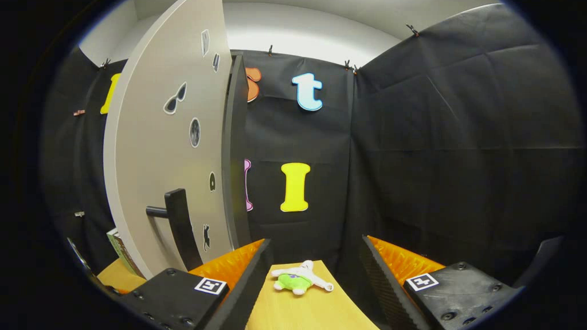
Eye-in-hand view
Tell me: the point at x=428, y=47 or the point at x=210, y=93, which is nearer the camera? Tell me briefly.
The point at x=210, y=93 is closest.
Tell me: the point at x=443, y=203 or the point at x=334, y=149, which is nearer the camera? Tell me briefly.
The point at x=443, y=203 is closest.
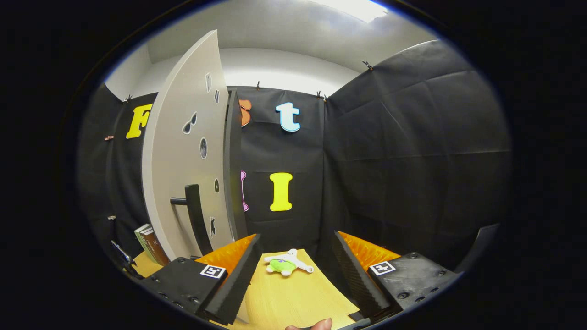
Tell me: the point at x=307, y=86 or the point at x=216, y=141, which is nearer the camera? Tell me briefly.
The point at x=216, y=141 is closest.
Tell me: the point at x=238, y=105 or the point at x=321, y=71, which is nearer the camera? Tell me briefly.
The point at x=238, y=105 is closest.
